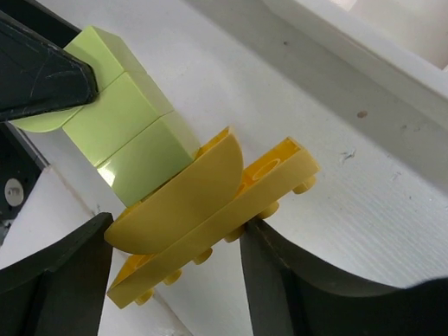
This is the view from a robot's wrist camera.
After mirroring the image left-to-right, would the yellow lego at [205, 205] sit to the left or right of the green brick at [133, 101]?
a. left
b. right
a
If someone said the yellow lego at [205, 205] is to the right of the green brick at [133, 101] in this photo, would they be wrong?
a. no
b. yes
a
